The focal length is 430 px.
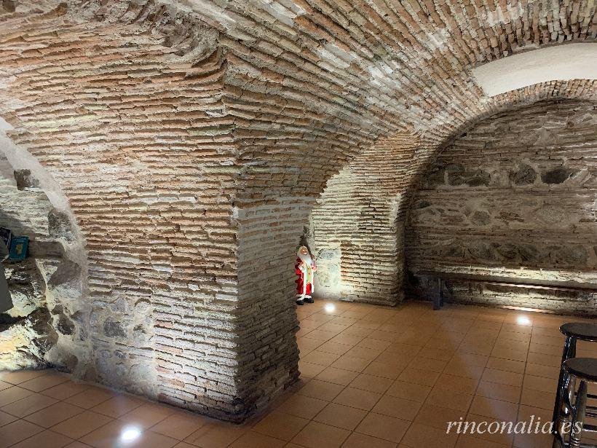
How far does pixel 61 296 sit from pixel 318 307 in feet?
14.1

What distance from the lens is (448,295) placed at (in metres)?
8.06

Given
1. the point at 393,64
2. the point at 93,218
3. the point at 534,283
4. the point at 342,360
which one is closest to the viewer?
the point at 393,64

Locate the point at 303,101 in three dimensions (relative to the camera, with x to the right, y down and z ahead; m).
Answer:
(0.04, -0.95, 3.34)

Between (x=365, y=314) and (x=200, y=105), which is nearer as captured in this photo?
(x=200, y=105)

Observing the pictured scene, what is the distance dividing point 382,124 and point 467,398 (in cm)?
304

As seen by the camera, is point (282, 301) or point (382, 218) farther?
point (382, 218)

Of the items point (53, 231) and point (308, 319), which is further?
point (308, 319)

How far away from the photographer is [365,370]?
16.9 feet

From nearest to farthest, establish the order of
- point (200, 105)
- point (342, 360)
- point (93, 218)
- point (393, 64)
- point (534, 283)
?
point (200, 105) < point (393, 64) < point (93, 218) < point (342, 360) < point (534, 283)

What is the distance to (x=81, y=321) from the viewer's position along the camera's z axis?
195 inches

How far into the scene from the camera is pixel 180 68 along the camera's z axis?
2619 millimetres

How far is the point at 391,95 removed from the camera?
4129 millimetres

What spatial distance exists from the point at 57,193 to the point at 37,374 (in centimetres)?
236

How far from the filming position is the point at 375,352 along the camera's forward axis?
5691 millimetres

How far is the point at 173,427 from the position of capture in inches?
158

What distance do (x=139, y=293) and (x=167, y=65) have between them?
2.70 m

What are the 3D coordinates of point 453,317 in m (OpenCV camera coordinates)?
(2.61, 1.56, 7.21)

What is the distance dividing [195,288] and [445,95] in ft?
11.3

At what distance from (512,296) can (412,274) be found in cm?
177

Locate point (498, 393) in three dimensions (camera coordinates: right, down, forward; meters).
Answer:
(2.12, 1.80, 4.56)

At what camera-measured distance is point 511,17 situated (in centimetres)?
337

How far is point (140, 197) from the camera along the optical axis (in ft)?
13.4
